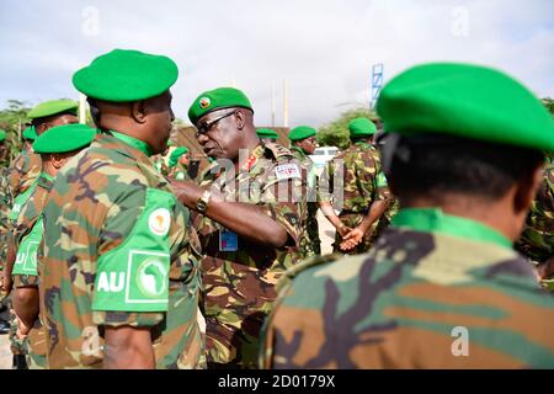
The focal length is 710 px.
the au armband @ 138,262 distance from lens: 1.61m
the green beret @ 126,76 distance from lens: 1.75m
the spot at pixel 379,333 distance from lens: 1.24m
